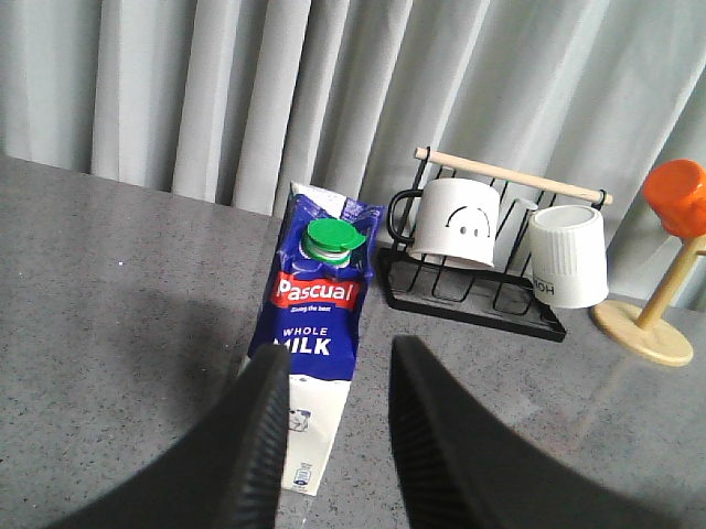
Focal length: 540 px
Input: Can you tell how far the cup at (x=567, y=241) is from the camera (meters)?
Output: 0.593 meters
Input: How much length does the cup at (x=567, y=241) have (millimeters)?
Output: 117 millimeters
